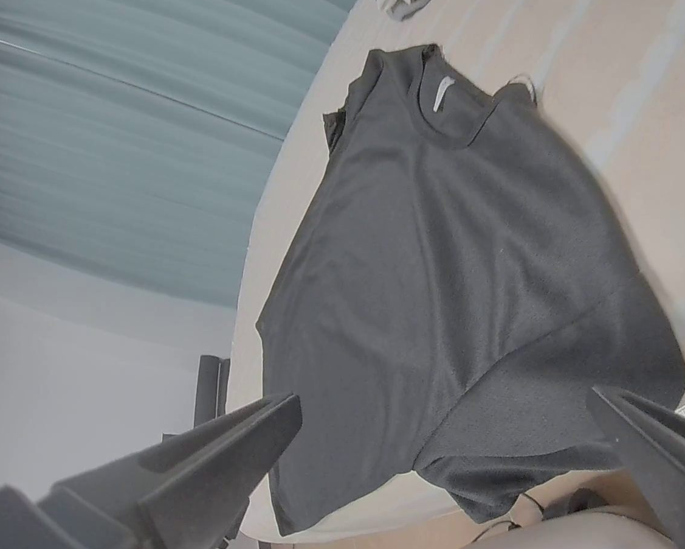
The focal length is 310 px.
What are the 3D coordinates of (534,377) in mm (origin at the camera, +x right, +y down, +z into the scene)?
(79, 47, 116)

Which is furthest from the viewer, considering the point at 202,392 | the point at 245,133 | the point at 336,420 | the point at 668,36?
the point at 202,392

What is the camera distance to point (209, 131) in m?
1.736

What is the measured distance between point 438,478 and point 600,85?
0.788 feet

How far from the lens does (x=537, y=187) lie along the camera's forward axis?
5.16 inches

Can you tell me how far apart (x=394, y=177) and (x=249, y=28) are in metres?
1.629

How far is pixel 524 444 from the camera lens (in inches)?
4.92

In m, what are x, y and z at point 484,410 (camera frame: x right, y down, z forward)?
(0.067, 0.070, 0.140)

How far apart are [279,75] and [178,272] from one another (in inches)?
67.01

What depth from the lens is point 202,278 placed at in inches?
102.46

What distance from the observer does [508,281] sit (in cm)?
14.1

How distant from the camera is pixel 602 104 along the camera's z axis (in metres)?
0.102

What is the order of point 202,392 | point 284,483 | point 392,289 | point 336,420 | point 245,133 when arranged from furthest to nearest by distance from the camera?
point 202,392, point 245,133, point 284,483, point 336,420, point 392,289

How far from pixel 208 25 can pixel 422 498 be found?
1.926 m

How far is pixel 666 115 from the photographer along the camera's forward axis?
7.3 centimetres

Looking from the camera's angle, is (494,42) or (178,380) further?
(178,380)

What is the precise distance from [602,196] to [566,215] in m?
0.018

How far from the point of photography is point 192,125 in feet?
5.573

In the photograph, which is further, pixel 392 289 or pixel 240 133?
pixel 240 133

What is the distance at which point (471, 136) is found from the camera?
0.182 m

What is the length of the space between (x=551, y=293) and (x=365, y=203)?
243 mm

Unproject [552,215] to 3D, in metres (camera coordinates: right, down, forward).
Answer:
(0.095, -0.026, 0.121)

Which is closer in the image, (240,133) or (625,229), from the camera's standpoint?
(625,229)
